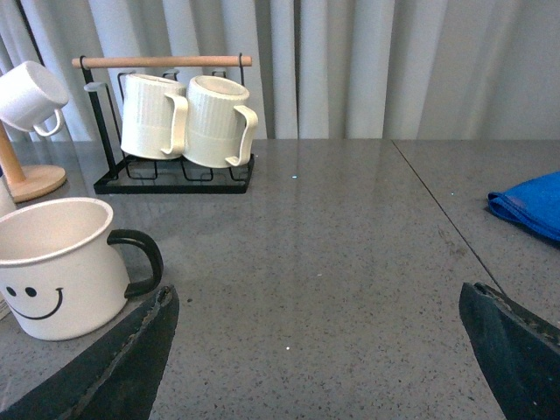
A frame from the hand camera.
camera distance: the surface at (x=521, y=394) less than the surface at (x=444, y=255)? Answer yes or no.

yes

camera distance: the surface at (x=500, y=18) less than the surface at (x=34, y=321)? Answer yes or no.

no

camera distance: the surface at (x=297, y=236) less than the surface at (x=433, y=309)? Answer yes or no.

no

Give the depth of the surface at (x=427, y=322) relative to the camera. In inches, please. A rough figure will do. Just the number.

11

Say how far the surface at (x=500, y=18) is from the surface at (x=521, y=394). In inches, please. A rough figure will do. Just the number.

29

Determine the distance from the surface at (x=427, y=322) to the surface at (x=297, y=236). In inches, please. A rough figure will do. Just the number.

7

